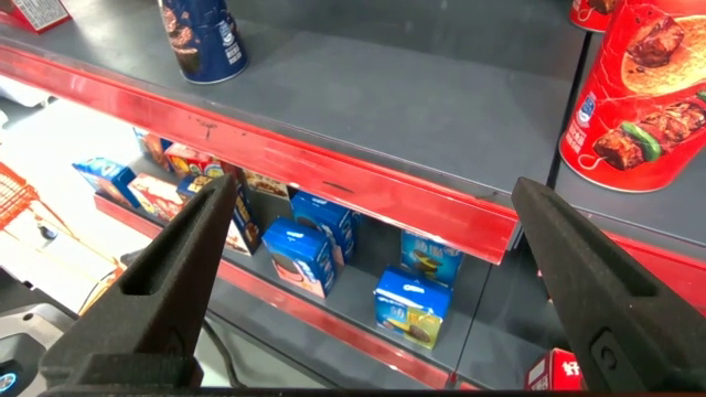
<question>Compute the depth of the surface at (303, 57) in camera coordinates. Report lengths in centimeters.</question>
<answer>35.6 cm, roughly.</answer>
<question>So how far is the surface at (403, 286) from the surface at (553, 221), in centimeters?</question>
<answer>Looks like 43.0 cm.</answer>
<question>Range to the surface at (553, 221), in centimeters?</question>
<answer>It's about 9.8 cm away.</answer>
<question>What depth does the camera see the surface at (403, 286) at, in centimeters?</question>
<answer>51.1 cm from the camera.</answer>
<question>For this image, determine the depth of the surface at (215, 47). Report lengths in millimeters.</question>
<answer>Its depth is about 316 mm.</answer>
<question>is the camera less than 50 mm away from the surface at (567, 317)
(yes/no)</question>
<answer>no</answer>
